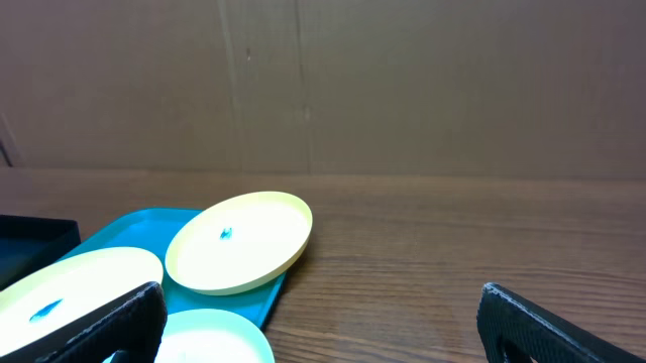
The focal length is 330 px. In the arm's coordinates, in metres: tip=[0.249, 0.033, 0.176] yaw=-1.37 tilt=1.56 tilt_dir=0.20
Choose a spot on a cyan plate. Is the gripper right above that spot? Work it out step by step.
Cyan plate: at (213, 341)
Where the gripper would land: below the image
Error right in the image ≈ -0.107 m
Error up in the image ≈ 0.128 m
Image right, in the arm's axes = (cos(yaw), sin(yaw)) = (cos(-1.37), sin(-1.37)) = (0.199, -0.980)
Image up, in the arm's axes = (-sin(yaw), cos(yaw)) = (0.980, 0.199)
Move = error right × image right + error up × image up = -0.107 × (0.199, -0.980) + 0.128 × (0.980, 0.199) = (0.104, 0.130) m
New position = tip + move = (0.249, 0.033) + (0.104, 0.130) = (0.353, 0.163) m
Length of the move = √(0.104² + 0.130²) = 0.166 m
Lined up (within 0.02 m)? 0.166 ≥ 0.02, so no
